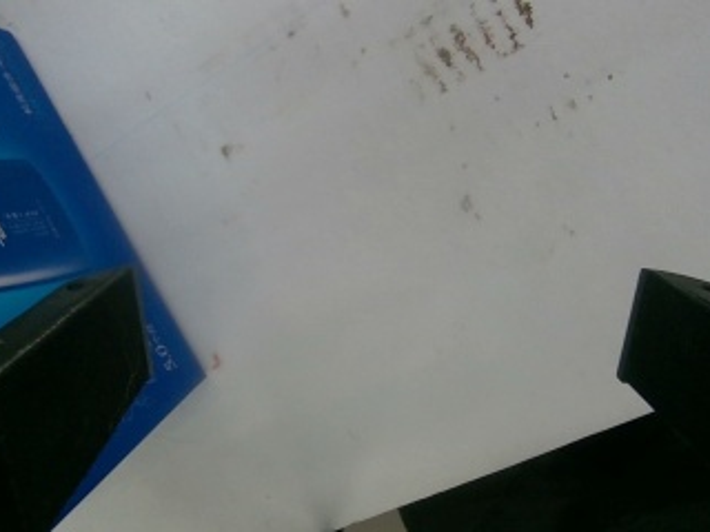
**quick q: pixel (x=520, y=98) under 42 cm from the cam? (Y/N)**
Y

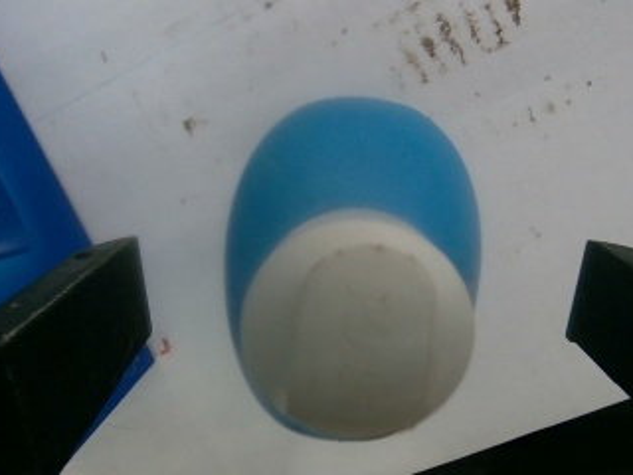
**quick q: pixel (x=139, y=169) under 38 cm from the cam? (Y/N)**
Y

